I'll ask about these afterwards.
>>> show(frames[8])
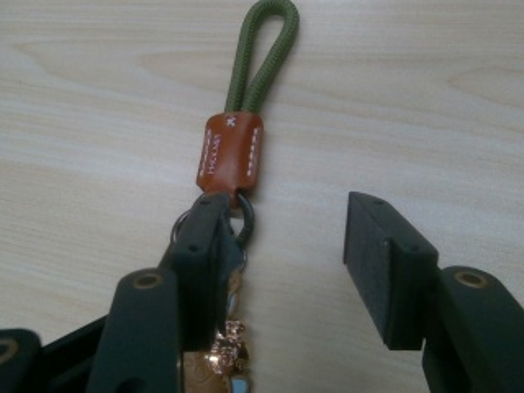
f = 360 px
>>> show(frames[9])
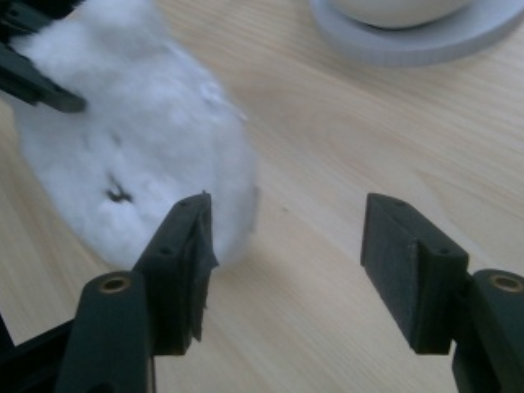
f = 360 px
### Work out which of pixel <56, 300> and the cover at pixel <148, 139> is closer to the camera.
The cover at pixel <148, 139>

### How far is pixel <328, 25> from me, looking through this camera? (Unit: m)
About 0.282 meters

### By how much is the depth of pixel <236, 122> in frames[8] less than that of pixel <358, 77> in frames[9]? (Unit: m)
0.122 meters

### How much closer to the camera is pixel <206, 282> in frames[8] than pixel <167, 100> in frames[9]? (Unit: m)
0.076 meters

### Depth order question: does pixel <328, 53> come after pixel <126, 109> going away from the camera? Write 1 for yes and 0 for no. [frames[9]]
1

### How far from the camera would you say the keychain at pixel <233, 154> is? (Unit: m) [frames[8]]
About 0.143 meters

